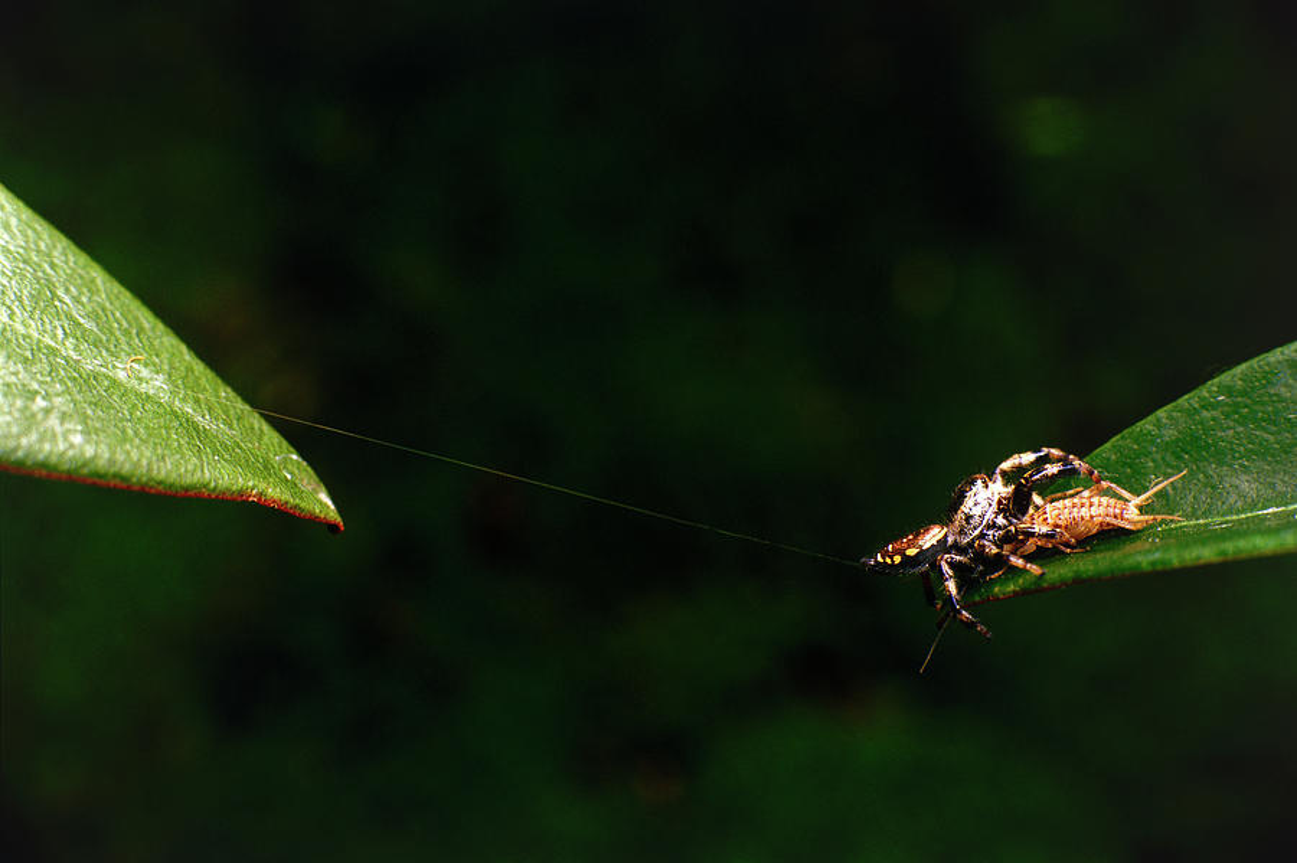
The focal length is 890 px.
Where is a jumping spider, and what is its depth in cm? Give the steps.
Position in the image: (984, 530)
Edges: (887, 574), (1077, 458)
Size in the image = √((1077 - 887)² + (574 - 458)²) = 223 px
Physical size ≈ 1.2 cm
Distance from the camera = focal length × physical size / size in the image = 890 × 1.2 / 223 = 4.8 cm
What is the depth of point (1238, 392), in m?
0.038
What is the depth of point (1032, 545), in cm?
4.4
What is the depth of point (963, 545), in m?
0.048
